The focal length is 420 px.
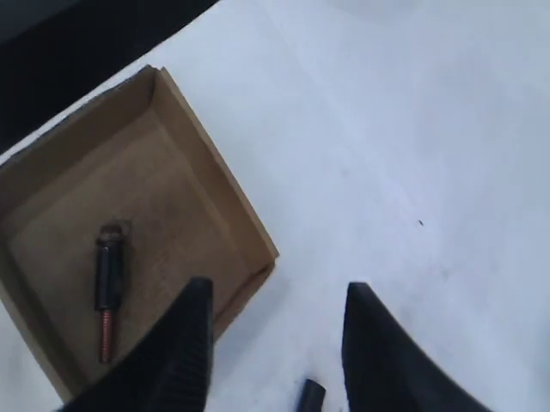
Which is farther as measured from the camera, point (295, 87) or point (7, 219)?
point (295, 87)

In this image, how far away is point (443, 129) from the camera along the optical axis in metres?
0.401

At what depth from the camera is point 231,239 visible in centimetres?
30.7

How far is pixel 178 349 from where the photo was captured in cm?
8.2

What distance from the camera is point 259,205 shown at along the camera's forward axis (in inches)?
12.61

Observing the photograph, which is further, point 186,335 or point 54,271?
point 54,271

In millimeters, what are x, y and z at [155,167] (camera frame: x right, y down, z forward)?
(-85, -14, 299)

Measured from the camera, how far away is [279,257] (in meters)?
0.315

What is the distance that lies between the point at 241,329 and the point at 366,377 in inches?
8.41

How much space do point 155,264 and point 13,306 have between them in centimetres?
8.3

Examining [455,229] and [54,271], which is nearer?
[54,271]

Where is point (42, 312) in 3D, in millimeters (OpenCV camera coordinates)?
(-139, 74, 255)

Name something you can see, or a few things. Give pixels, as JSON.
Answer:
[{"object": "cardboard box", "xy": [215, 162]}]

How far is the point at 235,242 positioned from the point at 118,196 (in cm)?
8.6

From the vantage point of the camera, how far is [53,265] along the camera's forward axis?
264 millimetres

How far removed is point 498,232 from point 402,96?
0.150 meters

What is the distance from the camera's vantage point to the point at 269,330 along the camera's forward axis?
0.972 ft

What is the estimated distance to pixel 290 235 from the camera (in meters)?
0.321
